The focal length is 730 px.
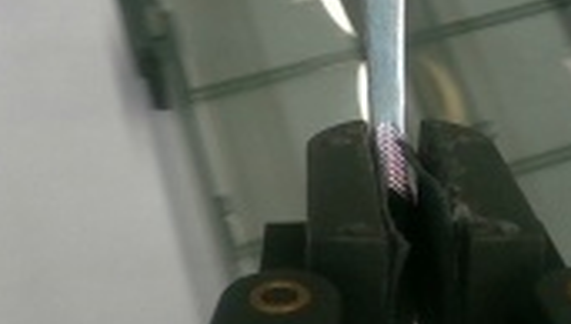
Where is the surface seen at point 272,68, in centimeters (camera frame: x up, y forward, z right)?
(2.7, 21.6, -0.3)

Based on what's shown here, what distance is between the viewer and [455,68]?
0.713 ft

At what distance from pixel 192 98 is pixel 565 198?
0.363ft

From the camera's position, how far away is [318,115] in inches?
8.30

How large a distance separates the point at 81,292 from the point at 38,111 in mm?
55

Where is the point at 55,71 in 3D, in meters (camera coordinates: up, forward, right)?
(0.026, 0.217, -0.066)

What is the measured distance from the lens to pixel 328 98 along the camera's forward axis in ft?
0.70

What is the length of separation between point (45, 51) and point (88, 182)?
4.4 cm

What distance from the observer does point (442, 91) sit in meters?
0.21

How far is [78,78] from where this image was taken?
216 mm

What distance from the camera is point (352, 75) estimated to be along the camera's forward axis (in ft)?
0.71

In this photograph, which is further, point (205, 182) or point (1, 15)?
point (1, 15)

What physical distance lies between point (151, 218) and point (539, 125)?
0.375 ft

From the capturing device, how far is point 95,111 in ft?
0.70

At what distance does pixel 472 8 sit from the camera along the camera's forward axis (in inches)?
8.85

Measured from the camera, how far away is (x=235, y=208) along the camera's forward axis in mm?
201

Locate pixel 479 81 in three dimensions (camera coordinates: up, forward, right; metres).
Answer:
(0.024, 0.215, 0.058)

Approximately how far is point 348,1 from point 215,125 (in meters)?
0.06

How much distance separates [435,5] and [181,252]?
108mm
